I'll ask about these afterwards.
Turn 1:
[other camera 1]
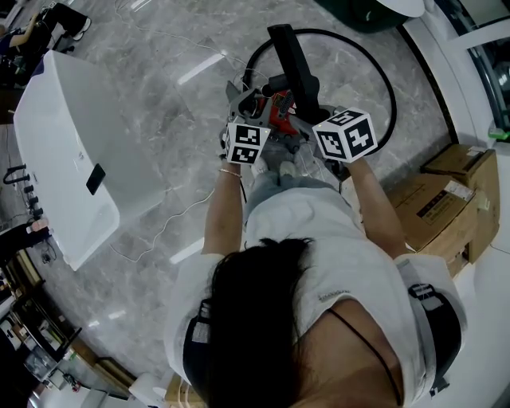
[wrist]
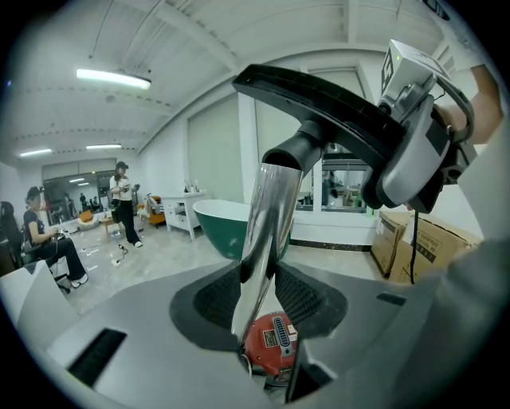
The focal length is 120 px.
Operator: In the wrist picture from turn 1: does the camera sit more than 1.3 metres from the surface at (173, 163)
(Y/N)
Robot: Y.
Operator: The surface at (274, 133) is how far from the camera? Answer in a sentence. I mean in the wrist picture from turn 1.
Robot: It's about 1.64 metres away.
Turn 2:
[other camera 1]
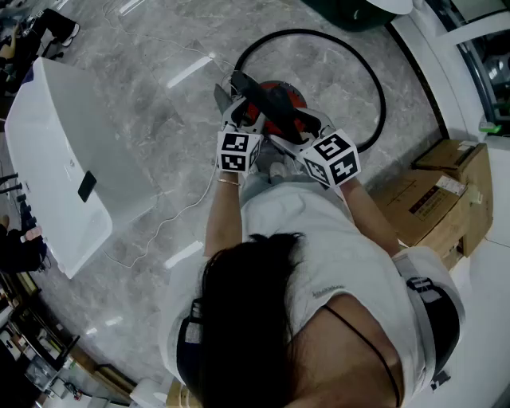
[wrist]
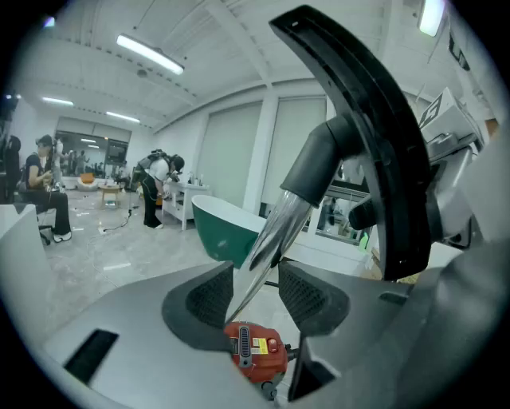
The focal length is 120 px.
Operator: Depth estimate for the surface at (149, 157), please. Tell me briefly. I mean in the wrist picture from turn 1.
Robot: Somewhere near 3.22 metres.
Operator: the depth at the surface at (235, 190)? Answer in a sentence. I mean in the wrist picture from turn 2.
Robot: The depth is 2.13 metres.
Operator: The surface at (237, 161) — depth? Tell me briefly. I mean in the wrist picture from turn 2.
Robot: Roughly 2.10 metres from the viewpoint.
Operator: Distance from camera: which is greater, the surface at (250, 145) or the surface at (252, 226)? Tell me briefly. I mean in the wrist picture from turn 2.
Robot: Farther: the surface at (250, 145)
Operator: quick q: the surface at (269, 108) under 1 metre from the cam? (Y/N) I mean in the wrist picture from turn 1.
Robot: N.
